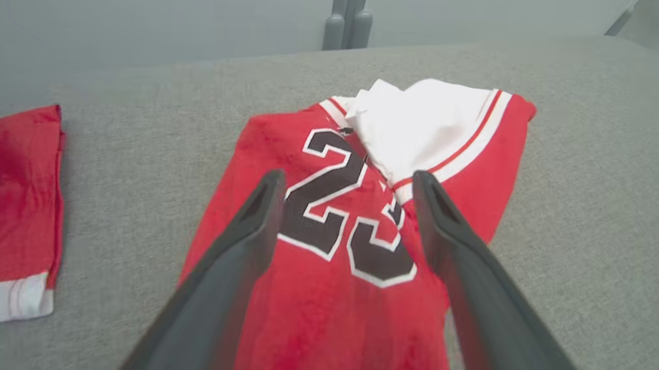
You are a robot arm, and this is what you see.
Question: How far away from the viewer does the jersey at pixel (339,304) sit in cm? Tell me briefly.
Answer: The jersey at pixel (339,304) sits about 15.6 cm away.

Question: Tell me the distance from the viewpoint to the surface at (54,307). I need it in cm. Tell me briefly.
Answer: Maybe 18.3 cm.

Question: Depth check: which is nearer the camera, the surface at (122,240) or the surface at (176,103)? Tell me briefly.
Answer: The surface at (122,240) is closest.

